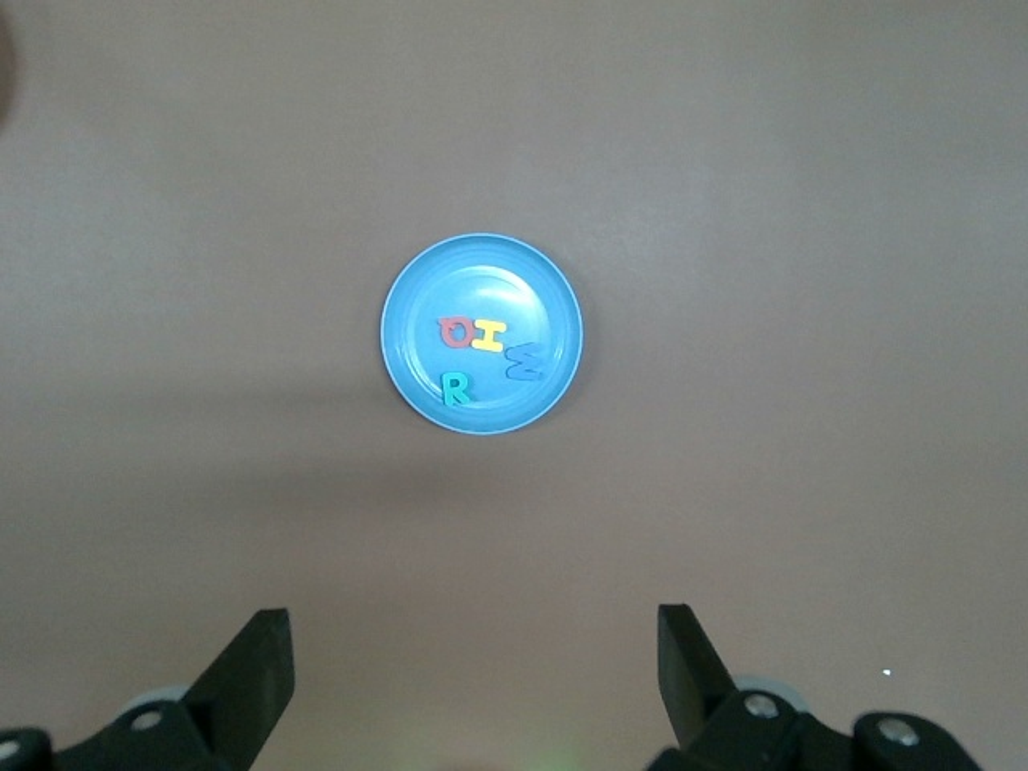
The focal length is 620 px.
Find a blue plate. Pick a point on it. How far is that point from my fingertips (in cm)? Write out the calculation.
Where the fingertips would meet: pixel (476, 614), depth: about 16.4 cm
Blue plate: pixel (479, 317), depth: about 62.6 cm
Ahead = object depth - fingertip depth = 62.6 - 16.4 = 46.2 cm
Right of the fingertips: about -2.7 cm
Down from the fingertips: about -13.1 cm
Distance = sqrt(ahead^2 + right^2 + down^2) = sqrt(46.2^2 + (-2.7)^2 + (-13.1)^2) = 48.1 cm
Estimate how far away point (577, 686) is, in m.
0.69
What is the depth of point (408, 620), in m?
0.68
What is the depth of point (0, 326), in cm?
61.9
